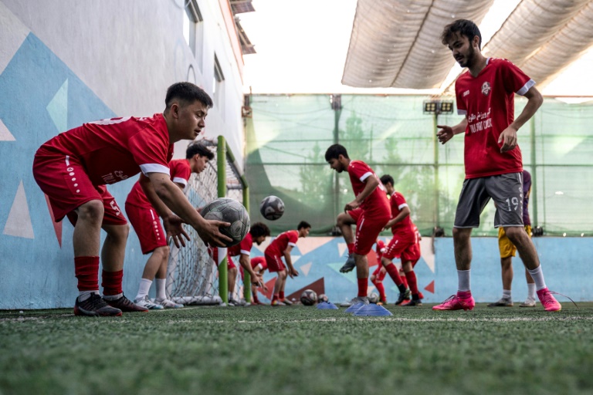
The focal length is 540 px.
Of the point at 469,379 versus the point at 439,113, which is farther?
the point at 439,113

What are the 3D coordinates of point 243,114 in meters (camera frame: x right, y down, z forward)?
(-1.19, -1.86, 12.12)

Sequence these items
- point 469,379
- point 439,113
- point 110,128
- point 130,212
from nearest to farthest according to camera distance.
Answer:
point 469,379 < point 110,128 < point 130,212 < point 439,113

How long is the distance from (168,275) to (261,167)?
6004 millimetres

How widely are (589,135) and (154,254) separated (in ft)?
36.5

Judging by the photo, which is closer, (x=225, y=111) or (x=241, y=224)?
(x=241, y=224)

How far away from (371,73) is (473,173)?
8523 mm

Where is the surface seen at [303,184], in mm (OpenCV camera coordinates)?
(142, -275, 11664)

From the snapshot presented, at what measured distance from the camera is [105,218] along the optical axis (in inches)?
112

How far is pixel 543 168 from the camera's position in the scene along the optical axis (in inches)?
465

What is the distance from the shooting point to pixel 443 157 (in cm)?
1188

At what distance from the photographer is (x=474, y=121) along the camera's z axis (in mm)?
3352

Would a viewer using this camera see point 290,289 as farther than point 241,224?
Yes

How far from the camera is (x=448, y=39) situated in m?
3.29

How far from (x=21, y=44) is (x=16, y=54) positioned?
8cm

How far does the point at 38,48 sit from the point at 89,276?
5.26ft

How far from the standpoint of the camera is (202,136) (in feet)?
24.7

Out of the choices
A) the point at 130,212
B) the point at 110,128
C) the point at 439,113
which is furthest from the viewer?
the point at 439,113

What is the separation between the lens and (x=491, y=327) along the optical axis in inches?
67.6

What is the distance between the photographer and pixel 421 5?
8172 mm

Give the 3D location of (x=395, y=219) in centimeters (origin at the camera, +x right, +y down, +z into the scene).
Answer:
(118, 26, 644)

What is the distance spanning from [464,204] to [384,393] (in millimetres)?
2832

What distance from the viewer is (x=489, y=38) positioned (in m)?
9.78
